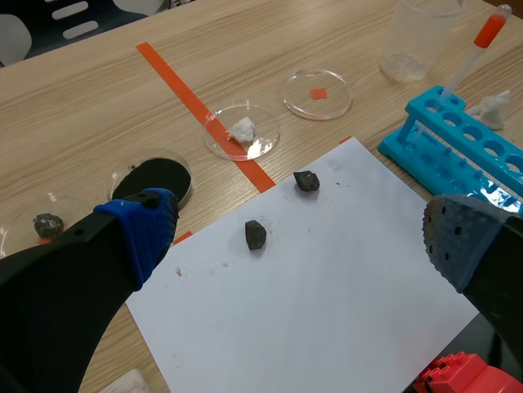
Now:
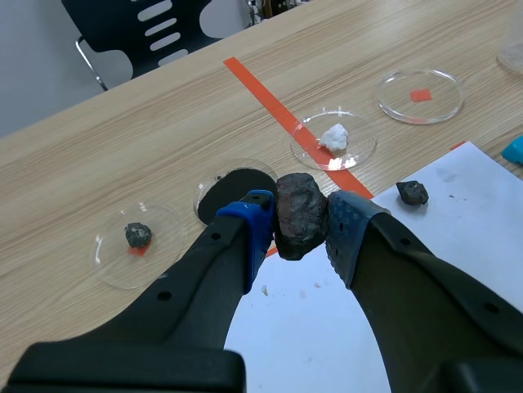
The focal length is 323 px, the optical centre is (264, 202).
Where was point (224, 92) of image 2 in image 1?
[137, 80]
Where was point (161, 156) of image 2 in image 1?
[70, 144]
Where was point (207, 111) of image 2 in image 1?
[120, 99]
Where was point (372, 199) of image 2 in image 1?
[273, 187]
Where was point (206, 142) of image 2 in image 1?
[119, 130]
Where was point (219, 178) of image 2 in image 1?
[133, 168]
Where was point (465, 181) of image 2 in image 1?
[349, 170]
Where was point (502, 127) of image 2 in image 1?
[379, 125]
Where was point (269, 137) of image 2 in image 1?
[182, 128]
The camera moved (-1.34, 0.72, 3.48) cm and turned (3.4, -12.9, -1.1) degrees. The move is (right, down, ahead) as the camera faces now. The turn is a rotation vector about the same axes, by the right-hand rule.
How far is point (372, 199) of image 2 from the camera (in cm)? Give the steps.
In image 1: (273, 187)
Lens distortion: small
Corrected for the turn = (273, 187) rotated by (-3.4, 12.9, 1.1) degrees = (348, 207)
Parallax in x = 348 − 372 = -24 px
Pixels from centre = 348 − 264 = 84 px
Depth = (focal length × move right − pixels from centre × move ahead) / parallax = (323 × (-1.34) − 84 × 3.48) / (-24) = (-432.82 − 292.32) / (-24) = -725.14 / (-24) = 30.2 cm
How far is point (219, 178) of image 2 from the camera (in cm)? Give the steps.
In image 1: (133, 168)
Lens distortion: small
Corrected for the turn = (133, 168) rotated by (-3.4, 12.9, 1.1) degrees = (213, 187)
Parallax in y = 187 − 178 = 9 px, too small to triangulate
Depth ≈ 34.6 cm
